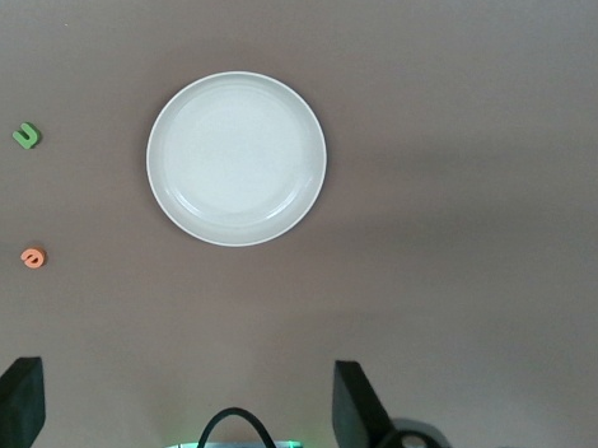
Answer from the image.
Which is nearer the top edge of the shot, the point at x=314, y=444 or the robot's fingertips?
the robot's fingertips
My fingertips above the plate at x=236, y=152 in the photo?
no
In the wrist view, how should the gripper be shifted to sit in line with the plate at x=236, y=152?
right: 2.6 cm, then up: 5.9 cm
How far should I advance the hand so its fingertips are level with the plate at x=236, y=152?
40.6 cm
